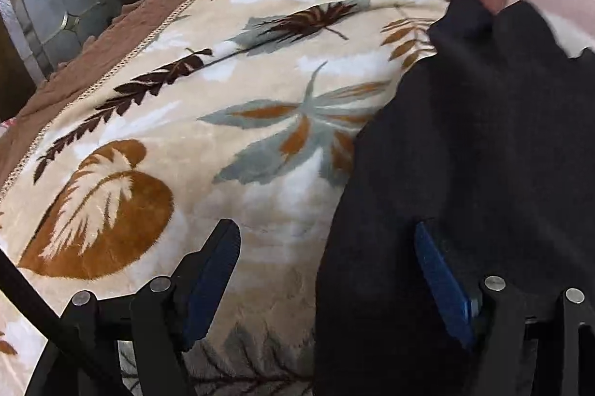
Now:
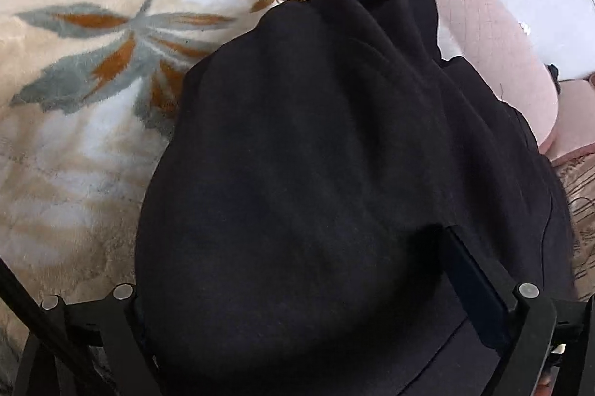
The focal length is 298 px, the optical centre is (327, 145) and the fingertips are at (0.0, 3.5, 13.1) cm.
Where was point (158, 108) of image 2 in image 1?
[339, 168]
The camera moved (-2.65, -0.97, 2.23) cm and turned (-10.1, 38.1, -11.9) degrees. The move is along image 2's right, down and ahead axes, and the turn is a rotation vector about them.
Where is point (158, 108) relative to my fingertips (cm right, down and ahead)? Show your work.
Match in image 1: (339, 168)
Lens distortion: too large to triangulate
Estimated depth ~ 14.2 cm
Right of the camera ~ -9.2 cm
Down from the camera ~ -2.0 cm
Offset = (right, down, depth) - fingertips = (-9.2, -2.0, 14.2) - (0.0, 3.5, 13.1) = (-9.2, -5.5, 1.1) cm
Is that point where the fingertips would close? no
